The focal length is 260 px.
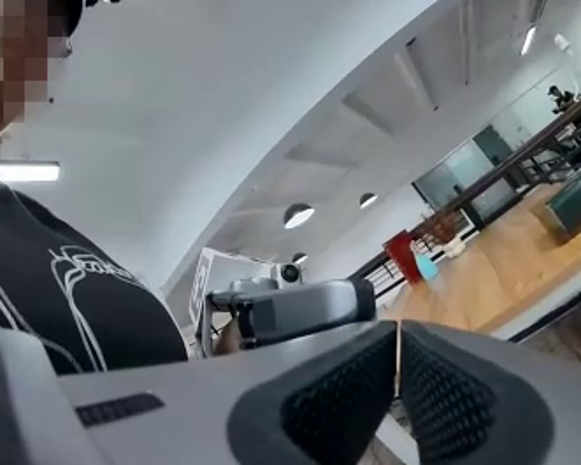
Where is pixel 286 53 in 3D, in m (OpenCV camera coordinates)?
(-0.133, -1.554, 2.102)

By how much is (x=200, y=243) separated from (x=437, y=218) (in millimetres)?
2718

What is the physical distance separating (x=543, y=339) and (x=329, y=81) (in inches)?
93.22

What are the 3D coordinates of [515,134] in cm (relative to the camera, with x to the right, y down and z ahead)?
(597.9, -263.9, 509.8)

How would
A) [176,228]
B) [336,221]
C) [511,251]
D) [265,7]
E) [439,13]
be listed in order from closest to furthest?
[511,251]
[439,13]
[265,7]
[176,228]
[336,221]

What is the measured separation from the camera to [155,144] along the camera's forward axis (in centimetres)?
341.6

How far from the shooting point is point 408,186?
7.95 meters

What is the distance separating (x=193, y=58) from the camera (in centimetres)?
274.0

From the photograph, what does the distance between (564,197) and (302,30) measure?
94.19 inches

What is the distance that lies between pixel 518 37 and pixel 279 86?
6.80 m

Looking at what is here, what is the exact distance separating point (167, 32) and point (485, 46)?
20.825 ft

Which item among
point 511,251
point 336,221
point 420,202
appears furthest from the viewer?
point 336,221

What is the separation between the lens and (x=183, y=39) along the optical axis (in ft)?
8.20

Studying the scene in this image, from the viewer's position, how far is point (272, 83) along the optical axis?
2225mm

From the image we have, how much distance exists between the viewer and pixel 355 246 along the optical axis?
865.2cm

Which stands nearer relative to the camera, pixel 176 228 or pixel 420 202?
pixel 176 228

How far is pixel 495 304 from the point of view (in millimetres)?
481

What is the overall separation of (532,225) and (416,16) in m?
1.72

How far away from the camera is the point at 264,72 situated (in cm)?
227.7

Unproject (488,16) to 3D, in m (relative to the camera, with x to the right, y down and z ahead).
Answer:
(3.517, -4.272, 3.086)

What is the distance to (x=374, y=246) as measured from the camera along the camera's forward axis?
826.0 cm

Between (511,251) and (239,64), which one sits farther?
(239,64)

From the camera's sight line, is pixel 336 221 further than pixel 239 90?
Yes
